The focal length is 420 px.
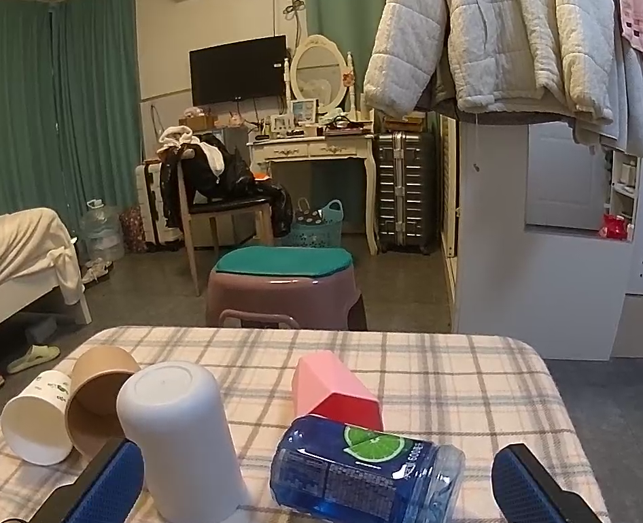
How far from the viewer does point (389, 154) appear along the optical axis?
7.548 ft

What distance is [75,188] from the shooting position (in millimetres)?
3410

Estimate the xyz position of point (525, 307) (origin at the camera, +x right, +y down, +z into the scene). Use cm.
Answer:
(65.9, 13.1, 124.1)

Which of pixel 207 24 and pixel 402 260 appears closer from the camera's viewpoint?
pixel 402 260

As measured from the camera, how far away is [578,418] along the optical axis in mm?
979

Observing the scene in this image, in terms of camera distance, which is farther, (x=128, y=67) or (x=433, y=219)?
(x=128, y=67)

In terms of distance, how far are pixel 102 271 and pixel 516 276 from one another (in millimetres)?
2326

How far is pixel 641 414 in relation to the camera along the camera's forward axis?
942 mm

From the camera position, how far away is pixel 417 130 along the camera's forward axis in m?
2.268

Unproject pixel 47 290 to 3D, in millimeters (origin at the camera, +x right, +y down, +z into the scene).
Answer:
(-1189, 87, 1540)

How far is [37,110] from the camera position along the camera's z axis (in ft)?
9.555

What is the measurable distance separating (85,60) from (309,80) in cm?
214.8

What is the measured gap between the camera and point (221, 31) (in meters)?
2.686

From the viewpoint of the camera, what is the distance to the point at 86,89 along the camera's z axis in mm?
3114

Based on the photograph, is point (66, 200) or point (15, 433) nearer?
point (15, 433)

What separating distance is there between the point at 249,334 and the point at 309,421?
0.883ft

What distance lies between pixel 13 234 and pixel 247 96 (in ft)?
6.148

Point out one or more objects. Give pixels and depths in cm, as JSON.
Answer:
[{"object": "blue plastic cup", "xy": [365, 481], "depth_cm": 20.4}, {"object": "white paper cup", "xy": [39, 426], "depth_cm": 28.3}, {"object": "brown paper cup", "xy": [96, 402], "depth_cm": 34.5}, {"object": "pink cup", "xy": [331, 392], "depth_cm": 27.7}]
